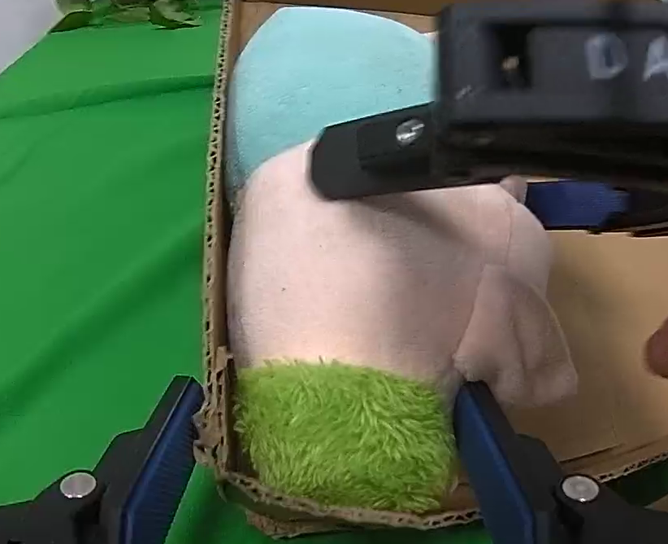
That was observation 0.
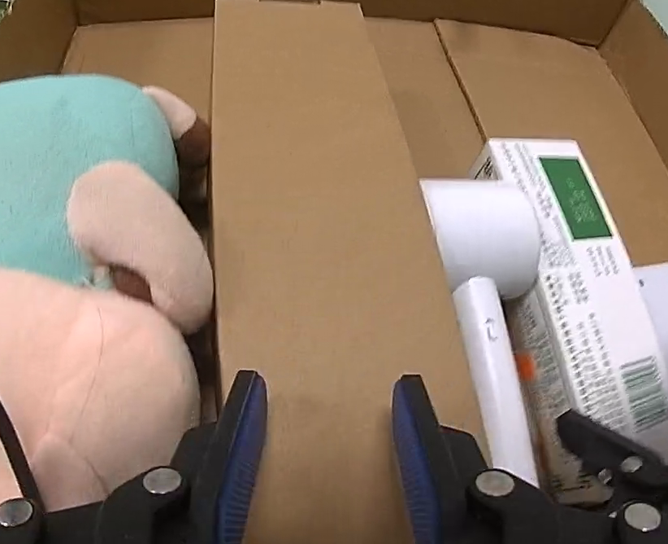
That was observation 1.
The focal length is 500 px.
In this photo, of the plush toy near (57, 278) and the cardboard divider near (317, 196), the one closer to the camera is the plush toy.
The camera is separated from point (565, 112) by 12.4 in.
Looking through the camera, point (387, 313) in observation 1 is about 6.0 in away.
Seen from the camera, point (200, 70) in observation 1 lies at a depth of 10.6 in.
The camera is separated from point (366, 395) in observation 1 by 5.4 in.
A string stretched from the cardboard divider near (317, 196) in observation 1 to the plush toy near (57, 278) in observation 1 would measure 3.5 in.
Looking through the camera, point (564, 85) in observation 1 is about 13.1 in away.
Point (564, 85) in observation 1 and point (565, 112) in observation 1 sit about 1.3 in from each other.
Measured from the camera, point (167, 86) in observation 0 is 16.5 in away.
